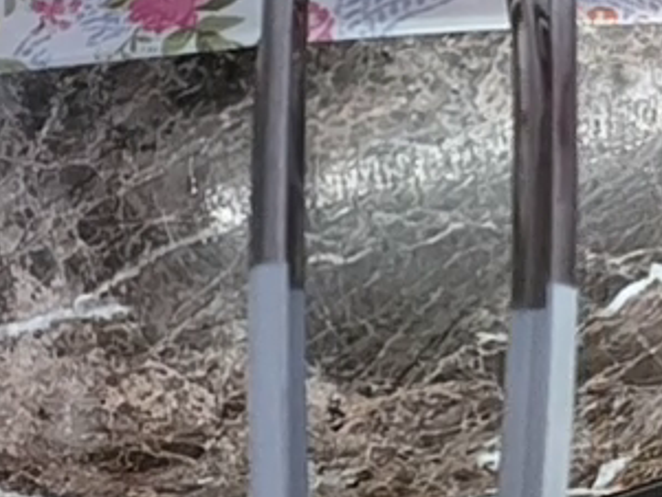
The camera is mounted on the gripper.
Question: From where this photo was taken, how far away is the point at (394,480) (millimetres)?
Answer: Its depth is about 217 mm.

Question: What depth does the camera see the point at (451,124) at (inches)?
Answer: 6.5 in from the camera.

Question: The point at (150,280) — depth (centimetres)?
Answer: Close to 18.0 cm.

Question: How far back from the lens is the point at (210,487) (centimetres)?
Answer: Estimated at 21.5 cm.

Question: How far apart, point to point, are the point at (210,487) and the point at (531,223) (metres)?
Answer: It's about 0.172 m.

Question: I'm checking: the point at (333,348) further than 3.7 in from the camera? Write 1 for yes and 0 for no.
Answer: 1

